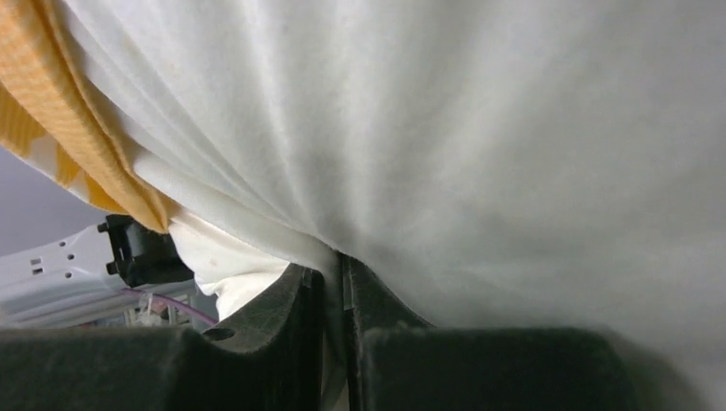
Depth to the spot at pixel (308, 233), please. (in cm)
Close to 13.0 centimetres.

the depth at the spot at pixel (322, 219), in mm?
Looks like 121 millimetres.

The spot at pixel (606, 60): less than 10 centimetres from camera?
yes

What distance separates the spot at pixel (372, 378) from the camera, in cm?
3.2 centimetres.

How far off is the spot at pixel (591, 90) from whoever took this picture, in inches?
It's roughly 2.9 inches from the lens.

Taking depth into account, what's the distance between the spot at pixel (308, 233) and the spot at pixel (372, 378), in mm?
I get 100 millimetres.

